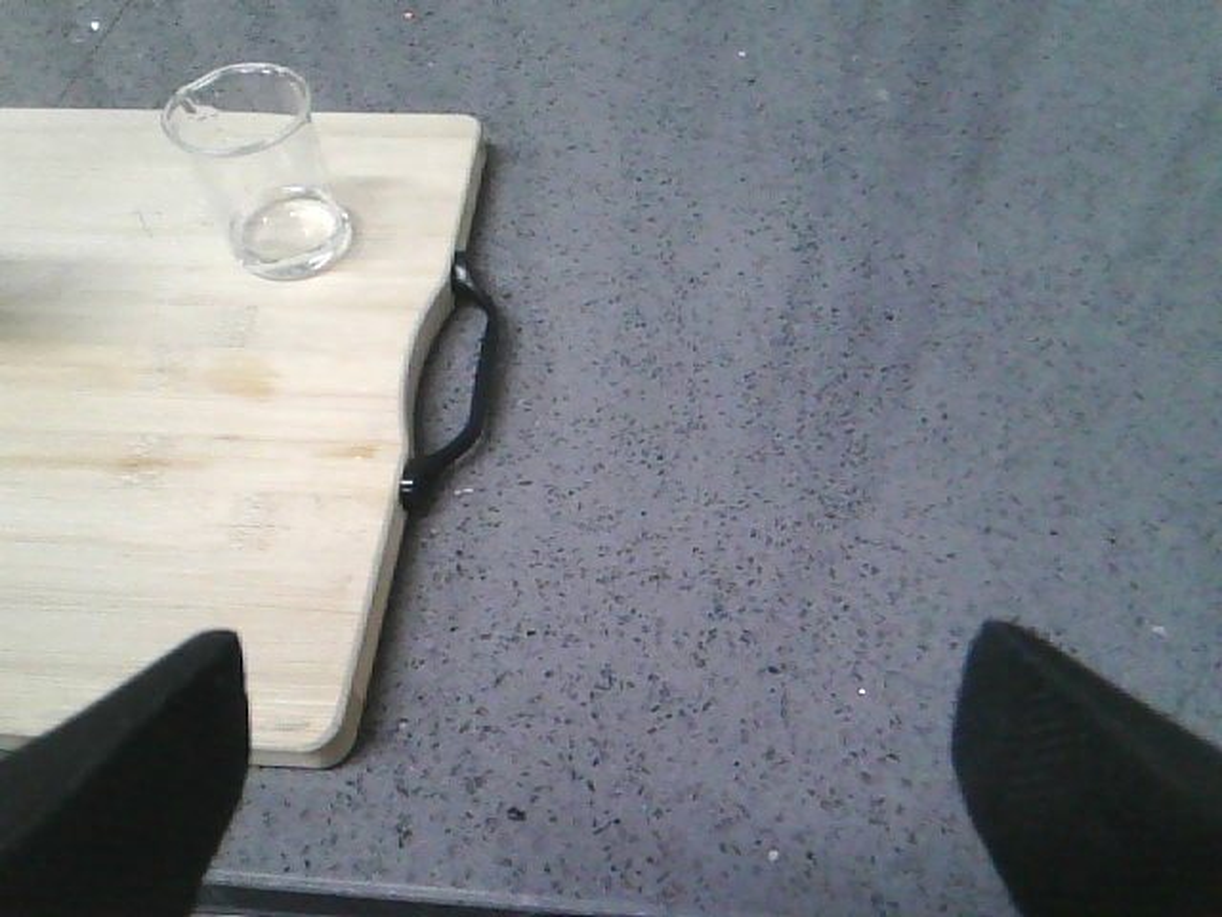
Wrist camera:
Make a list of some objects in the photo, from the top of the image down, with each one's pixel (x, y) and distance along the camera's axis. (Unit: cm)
clear glass cup: [245, 128]; 34.1 cm
wooden tray: [191, 442]; 30.5 cm

